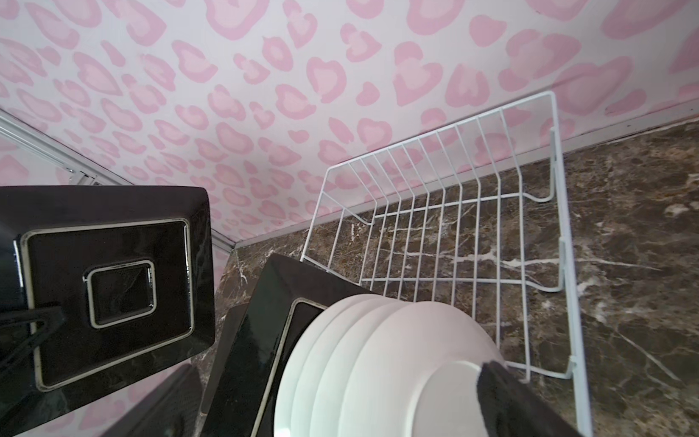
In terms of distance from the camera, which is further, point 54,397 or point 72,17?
point 72,17

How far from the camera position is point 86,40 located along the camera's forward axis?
1.343ft

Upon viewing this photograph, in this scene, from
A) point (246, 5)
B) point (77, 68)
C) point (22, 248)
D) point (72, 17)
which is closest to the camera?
point (22, 248)

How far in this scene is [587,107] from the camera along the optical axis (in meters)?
0.374

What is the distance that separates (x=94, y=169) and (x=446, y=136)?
0.794 m

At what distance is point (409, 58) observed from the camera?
0.360 m

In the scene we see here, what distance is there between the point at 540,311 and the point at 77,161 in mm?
930

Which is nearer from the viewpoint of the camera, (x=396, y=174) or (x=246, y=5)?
(x=246, y=5)

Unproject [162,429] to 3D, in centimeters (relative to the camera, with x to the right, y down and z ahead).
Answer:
(-5.0, 5.2, 7.4)

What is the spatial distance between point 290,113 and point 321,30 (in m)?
0.138

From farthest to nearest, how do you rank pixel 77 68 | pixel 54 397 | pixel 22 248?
1. pixel 77 68
2. pixel 54 397
3. pixel 22 248

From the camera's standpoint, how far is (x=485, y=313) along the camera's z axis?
0.354 meters

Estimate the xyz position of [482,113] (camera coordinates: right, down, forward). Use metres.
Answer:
(0.168, -0.124, 0.369)

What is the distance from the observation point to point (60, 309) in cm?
25.1

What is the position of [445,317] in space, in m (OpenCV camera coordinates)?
(0.087, 0.084, 0.266)

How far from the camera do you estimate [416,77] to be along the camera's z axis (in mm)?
378

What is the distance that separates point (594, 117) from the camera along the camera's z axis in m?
0.383

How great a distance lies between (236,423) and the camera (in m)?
0.234

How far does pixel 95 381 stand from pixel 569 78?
2.018 feet

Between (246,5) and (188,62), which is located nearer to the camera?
(246,5)

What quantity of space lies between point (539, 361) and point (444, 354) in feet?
0.446

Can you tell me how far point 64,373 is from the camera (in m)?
0.262

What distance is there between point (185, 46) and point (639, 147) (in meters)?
0.589
